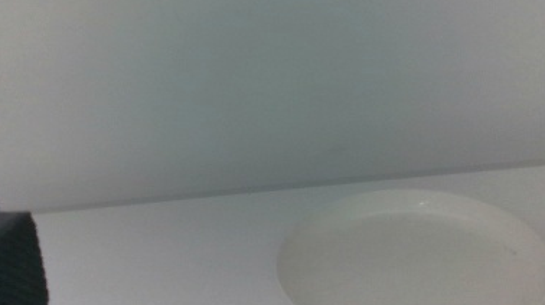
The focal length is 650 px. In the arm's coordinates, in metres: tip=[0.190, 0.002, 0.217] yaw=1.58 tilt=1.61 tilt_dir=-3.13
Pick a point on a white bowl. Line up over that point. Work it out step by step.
White bowl: at (411, 268)
Spot straight below the gripper: below the picture
Error right in the picture ~ 0.083 m
Error up in the picture ~ 0.301 m
Picture right, in the arm's axes = (cos(yaw), sin(yaw)) = (cos(1.58), sin(1.58)) = (-0.009, 1.000)
Picture up, in the arm's axes = (-sin(yaw), cos(yaw)) = (-1.000, -0.009)
Move = error right * picture right + error up * picture up = 0.083 * (-0.009, 1.000) + 0.301 * (-1.000, -0.009) = (-0.302, 0.080) m
New position = tip + move = (0.190, 0.002) + (-0.302, 0.080) = (-0.112, 0.082) m
Length of the move = sqrt((-0.302)**2 + 0.080**2) = 0.312 m
Lined up already (within 0.02 m)? 0.312 >= 0.02, so no
